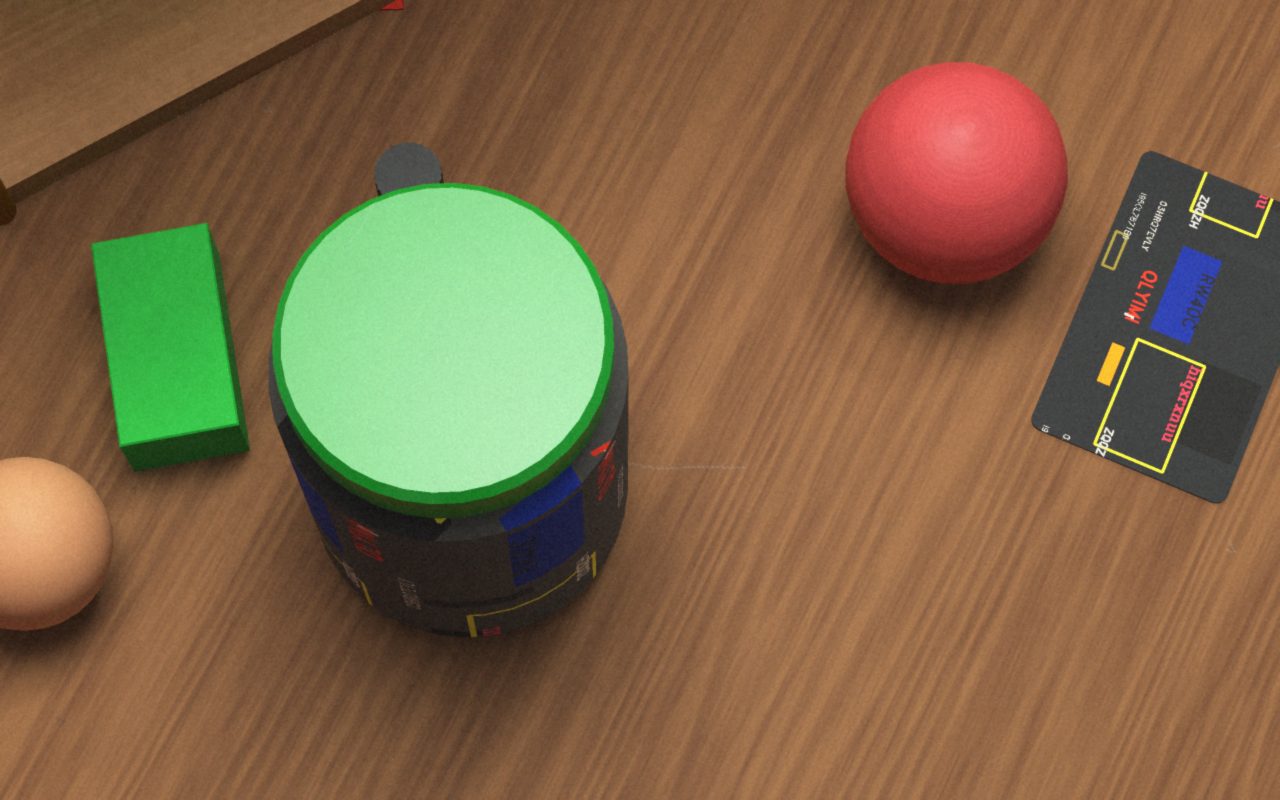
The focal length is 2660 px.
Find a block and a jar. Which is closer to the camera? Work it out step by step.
Block: pixel (169, 347), depth ≈ 67.4 cm
Jar: pixel (455, 407), depth ≈ 57.1 cm
Compare the depths: 57.1 < 67.4
Closer to the camera: jar
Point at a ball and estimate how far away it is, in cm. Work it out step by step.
Position in the image: (956, 172)
Edge pixels: (849, 149), (1064, 197)
Size in the image = √((1064 − 849)² + (197 − 149)²) = 220 px
Actual size ≈ 5.5 cm
Distance from the camera = focal length × actual size ÷ size in the image = 2660 × 5.5 ÷ 220 = 66.5 cm
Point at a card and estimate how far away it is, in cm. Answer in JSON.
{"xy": [1173, 331], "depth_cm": 70.0}
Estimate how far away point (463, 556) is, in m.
0.595
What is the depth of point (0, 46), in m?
0.713
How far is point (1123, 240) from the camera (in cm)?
70.8
